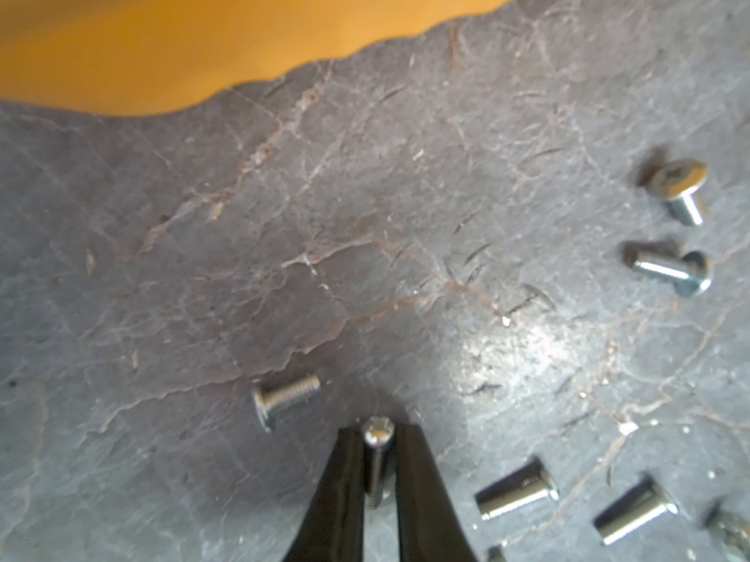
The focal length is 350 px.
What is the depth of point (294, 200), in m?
0.086
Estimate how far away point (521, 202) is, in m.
0.089
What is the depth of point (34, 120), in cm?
8.0
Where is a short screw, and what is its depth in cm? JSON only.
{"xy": [689, 273], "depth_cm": 8.7}
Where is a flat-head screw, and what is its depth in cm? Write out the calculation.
Pixel: (653, 503)
Opposite edges: (597, 526), (667, 494)
Size in the image = √((667 - 597)² + (526 - 494)²) = 77 px
Actual size ≈ 2.1 cm
Depth = focal length · actual size / size in the image = 350 · 2.1 / 77 = 9.5 cm
